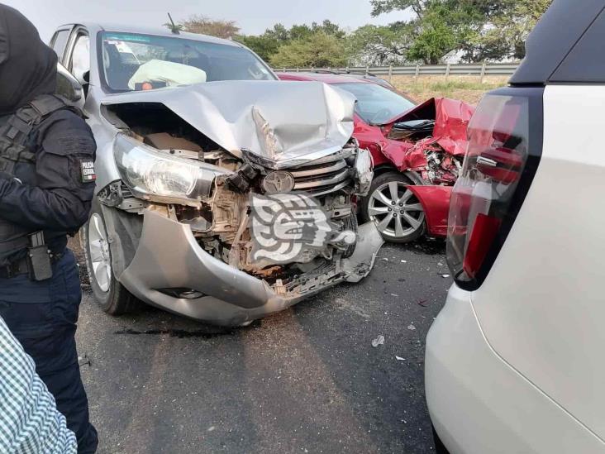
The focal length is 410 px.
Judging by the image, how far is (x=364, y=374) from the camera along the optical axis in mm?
2379

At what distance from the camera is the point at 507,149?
1.09m

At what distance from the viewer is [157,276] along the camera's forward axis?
7.25 ft

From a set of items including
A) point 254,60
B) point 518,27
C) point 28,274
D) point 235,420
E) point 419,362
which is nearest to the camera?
point 28,274

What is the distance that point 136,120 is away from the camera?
8.66 ft

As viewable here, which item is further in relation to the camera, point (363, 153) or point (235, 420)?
point (363, 153)

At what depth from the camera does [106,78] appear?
307 cm

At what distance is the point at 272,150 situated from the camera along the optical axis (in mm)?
2365

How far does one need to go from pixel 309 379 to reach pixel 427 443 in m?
0.70

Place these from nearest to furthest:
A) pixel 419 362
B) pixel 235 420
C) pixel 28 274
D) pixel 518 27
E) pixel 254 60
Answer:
pixel 28 274, pixel 235 420, pixel 419 362, pixel 254 60, pixel 518 27

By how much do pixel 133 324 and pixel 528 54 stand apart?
8.91 ft

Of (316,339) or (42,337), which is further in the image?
(316,339)

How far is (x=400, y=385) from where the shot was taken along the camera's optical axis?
229cm

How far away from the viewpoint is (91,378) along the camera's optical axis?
7.63ft

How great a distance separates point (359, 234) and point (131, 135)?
1.77 metres

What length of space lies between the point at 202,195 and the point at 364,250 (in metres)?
1.46

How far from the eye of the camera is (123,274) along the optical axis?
2369 mm

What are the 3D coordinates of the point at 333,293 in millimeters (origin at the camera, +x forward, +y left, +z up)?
(3312, -250, -533)

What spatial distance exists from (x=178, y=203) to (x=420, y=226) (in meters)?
2.74

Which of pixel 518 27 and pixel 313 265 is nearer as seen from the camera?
pixel 313 265

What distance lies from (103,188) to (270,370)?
56.4 inches

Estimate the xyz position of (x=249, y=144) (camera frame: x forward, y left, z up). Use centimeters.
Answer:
(231, 30, 46)

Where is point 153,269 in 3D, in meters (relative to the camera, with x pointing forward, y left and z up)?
(2.20, 0.80, -0.23)
